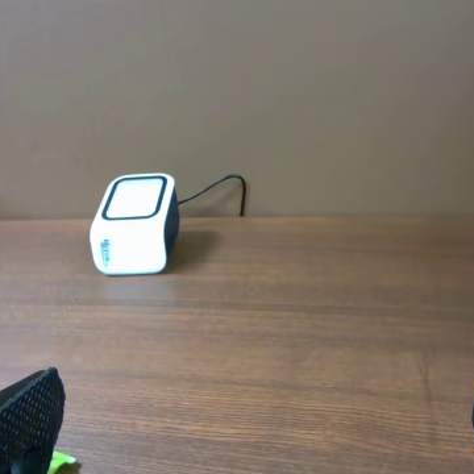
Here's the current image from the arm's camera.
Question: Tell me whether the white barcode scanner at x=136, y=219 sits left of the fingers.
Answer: yes

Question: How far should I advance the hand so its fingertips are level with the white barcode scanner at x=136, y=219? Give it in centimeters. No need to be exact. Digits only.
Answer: 39

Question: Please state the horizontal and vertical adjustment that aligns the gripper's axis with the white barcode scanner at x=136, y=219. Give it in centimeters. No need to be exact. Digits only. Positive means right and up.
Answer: (-16, -12)

